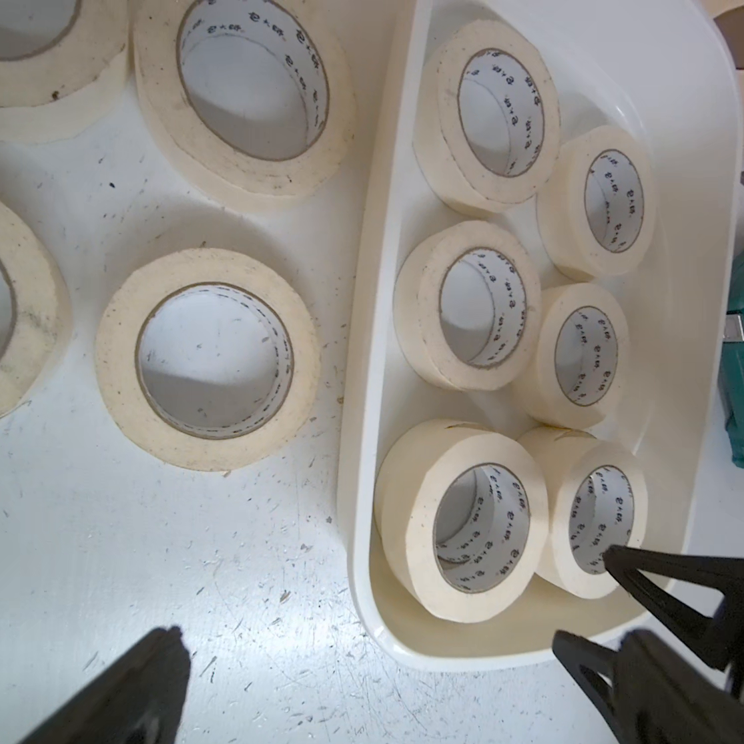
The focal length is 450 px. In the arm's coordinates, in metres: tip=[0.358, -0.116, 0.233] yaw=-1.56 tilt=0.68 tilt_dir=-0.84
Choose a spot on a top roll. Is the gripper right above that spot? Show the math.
Top roll: at (482, 179)
Spot straight below the gripper: (224, 472)
Offset right in the picture ~ 0.166 m
Offset up in the picture ~ 0.186 m
Picture right, in the arm's axes = (cos(yaw), sin(yaw)) = (cos(-1.56), sin(-1.56)) = (0.011, -1.000)
Picture up, in the arm's axes = (-sin(yaw), cos(yaw)) = (1.000, 0.011)
Move = offset right * picture right + offset up * picture up = 0.166 * (0.011, -1.000) + 0.186 * (1.000, 0.011) = (0.188, -0.164) m
Goal = tip + move = (0.358, -0.116) + (0.188, -0.164) = (0.546, -0.280) m
Distance to move = sqrt(0.188**2 + (-0.164)**2) = 0.249 m
Lined up (within 0.02 m)? 0.249 >= 0.02, so no
